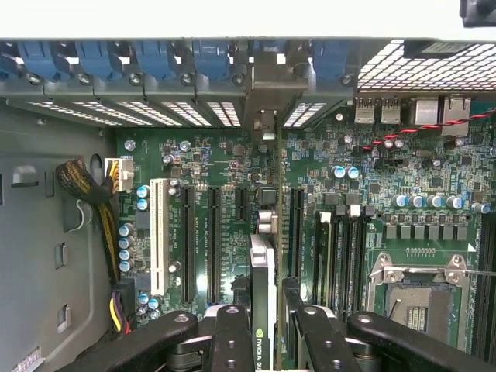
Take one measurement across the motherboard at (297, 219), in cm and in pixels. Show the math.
True span: about 27.9 cm
Edges: (120, 205), (486, 234)
Span in pixels = sqrt((486 - 120)^2 + (234 - 205)^2) = 367 px
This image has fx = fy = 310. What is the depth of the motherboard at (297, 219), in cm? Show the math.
Distance = focal length * true span / span in pixels = 310 * 27.9 / 367 = 23.6 cm
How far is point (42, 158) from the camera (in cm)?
16.1
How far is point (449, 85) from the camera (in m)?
0.176
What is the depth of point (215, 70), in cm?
11.0
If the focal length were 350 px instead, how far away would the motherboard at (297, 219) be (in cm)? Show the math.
Distance = focal length * true span / span in pixels = 350 * 27.9 / 367 = 26.6 cm
